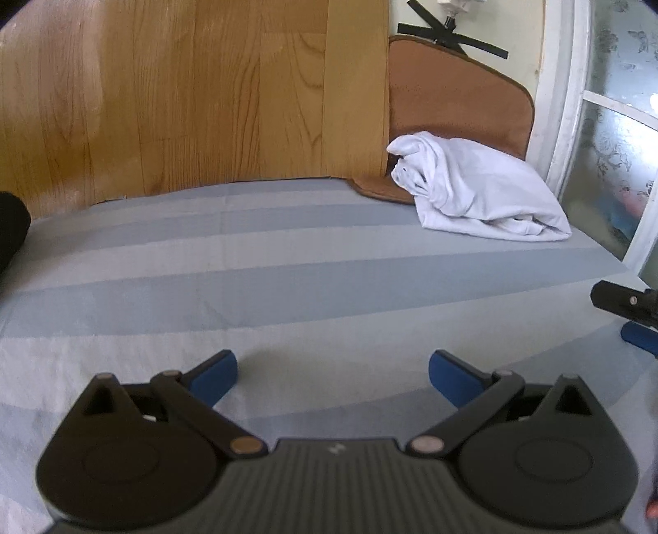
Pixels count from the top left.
Which is farther away in this picture, the point at <497, 69> or the wooden board at pixel <184, 94>?
A. the wooden board at pixel <184, 94>
B. the point at <497, 69>
B.
Which is farther away in this picture, the point at <195, 415> or the point at <555, 258>?
A. the point at <555, 258>
B. the point at <195, 415>
A.
Which is farther away in this picture, the point at <327, 315> or the point at <254, 148>?
A. the point at <254, 148>
B. the point at <327, 315>
A.
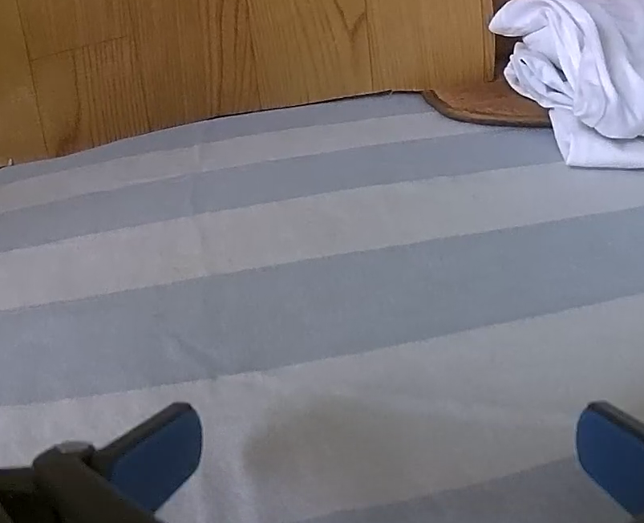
Which is farther away in this picture, the bed at pixel <301, 280> or the point at <436, 370>?
A. the point at <436, 370>
B. the bed at pixel <301, 280>
B.
Which is farther away in this picture, the point at <111, 64> or the point at <110, 386>?
A. the point at <110, 386>
B. the point at <111, 64>
B.
Which is farther away in this picture, the point at <343, 30> or the point at <34, 383>?
A. the point at <34, 383>
B. the point at <343, 30>
B.
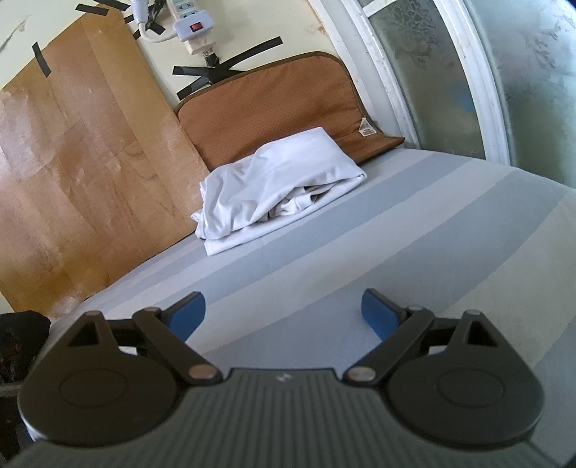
Which is farther away in this picture, the brown padded mat at pixel <266, 107> or the point at <341, 171>?
A. the point at <341, 171>
B. the brown padded mat at pixel <266, 107>
B.
Which is farther away in this picture, the cloth at pixel <282, 174> or the point at <135, 335>?
A. the point at <135, 335>
B. the cloth at pixel <282, 174>
B.
Which is farther away in this picture, the point at <315, 222> or the taped power strip at pixel <190, 25>?
A. the point at <315, 222>
B. the taped power strip at pixel <190, 25>
B.
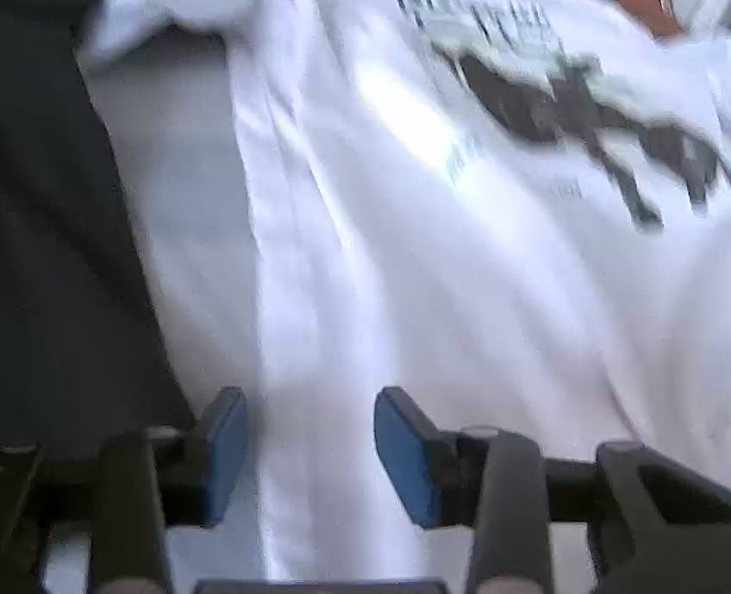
Which is farther away in this picture, the point at <242, 298> or the point at <173, 149>?
A. the point at <242, 298>
B. the point at <173, 149>
B.
Which is farther away in this picture, the point at <136, 214> or the point at <716, 550>?
A. the point at <136, 214>
B. the point at <716, 550>
A.
Which is farther away in this picture, the point at <198, 337> or the point at <252, 246>?
A. the point at <198, 337>
B. the point at <252, 246>
B.
